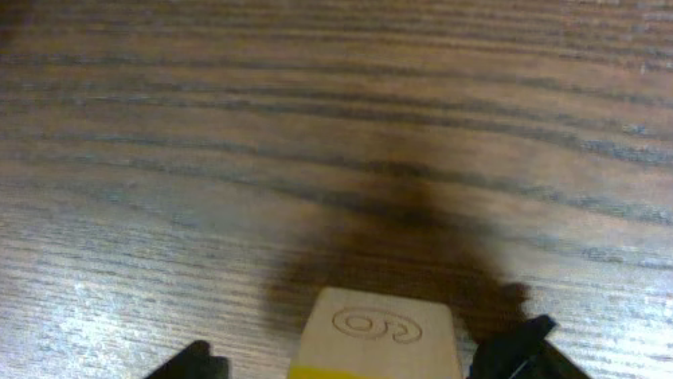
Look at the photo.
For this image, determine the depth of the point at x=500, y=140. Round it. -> about 9 cm
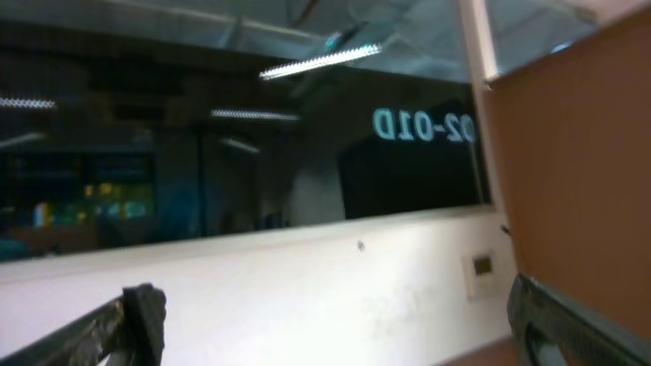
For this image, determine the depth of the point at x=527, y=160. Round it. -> about 88 cm
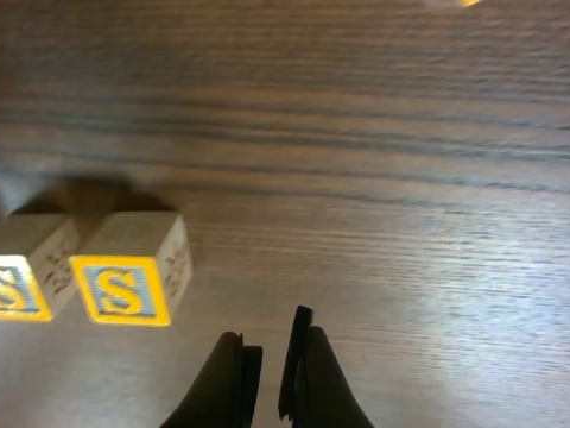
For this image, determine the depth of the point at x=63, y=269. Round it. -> about 15 cm
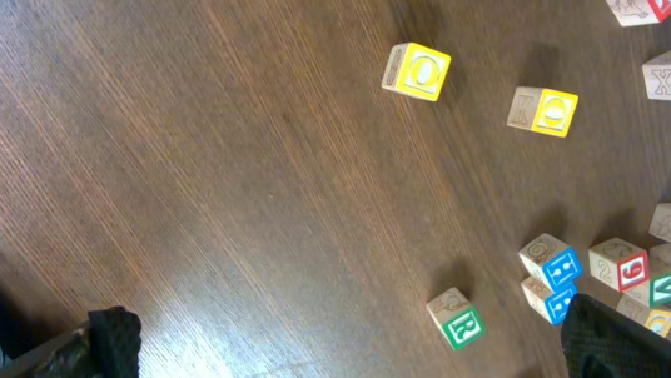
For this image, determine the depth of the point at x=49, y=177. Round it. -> about 26 cm
